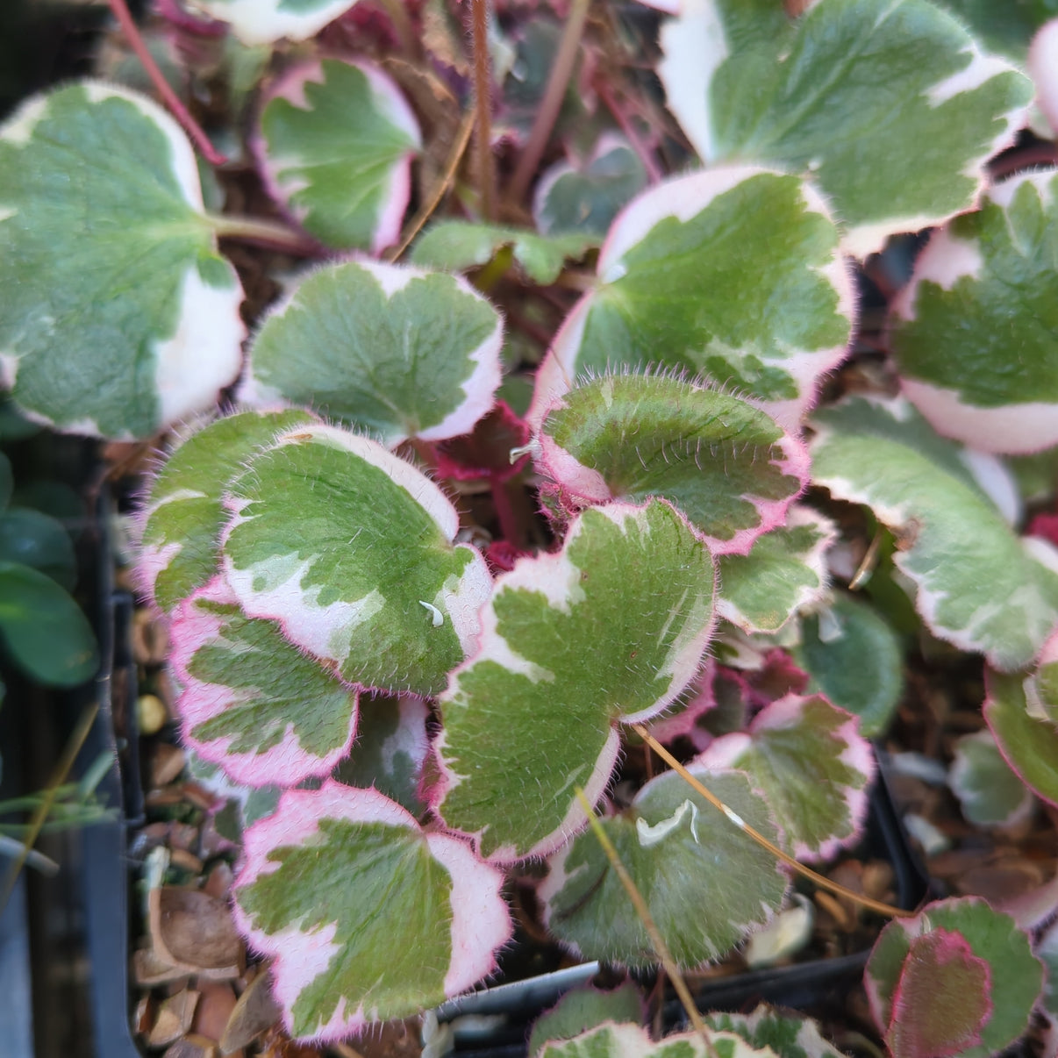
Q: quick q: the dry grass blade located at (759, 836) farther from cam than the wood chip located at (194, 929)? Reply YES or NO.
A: NO
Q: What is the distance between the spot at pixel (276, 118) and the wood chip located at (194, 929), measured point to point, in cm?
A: 11.4 centimeters
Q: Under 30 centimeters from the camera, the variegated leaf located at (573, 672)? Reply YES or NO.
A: YES
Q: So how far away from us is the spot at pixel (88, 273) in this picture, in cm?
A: 14.6 centimeters
